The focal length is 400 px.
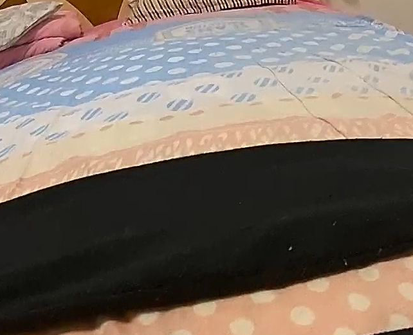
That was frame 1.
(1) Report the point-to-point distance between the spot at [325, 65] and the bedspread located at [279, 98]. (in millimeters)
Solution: ~169 mm
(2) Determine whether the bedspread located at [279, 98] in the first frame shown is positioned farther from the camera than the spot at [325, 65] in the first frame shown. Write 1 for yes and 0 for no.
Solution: 0
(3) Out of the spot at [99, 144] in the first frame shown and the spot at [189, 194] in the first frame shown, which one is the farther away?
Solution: the spot at [99, 144] in the first frame shown
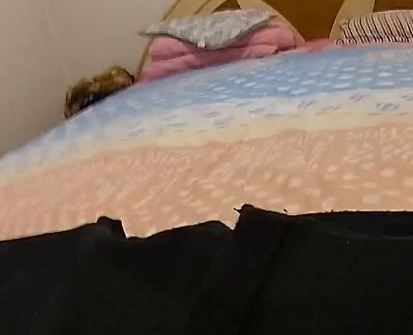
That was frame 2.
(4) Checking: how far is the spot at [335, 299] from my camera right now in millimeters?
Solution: ~117 mm
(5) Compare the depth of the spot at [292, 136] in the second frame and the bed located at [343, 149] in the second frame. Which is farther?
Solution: the spot at [292, 136] in the second frame
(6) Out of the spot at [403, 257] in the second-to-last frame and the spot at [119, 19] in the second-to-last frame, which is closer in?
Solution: the spot at [403, 257] in the second-to-last frame
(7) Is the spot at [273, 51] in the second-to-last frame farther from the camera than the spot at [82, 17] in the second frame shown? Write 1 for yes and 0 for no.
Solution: 0
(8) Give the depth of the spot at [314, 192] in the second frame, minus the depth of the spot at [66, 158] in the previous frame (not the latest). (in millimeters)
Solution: -149 mm
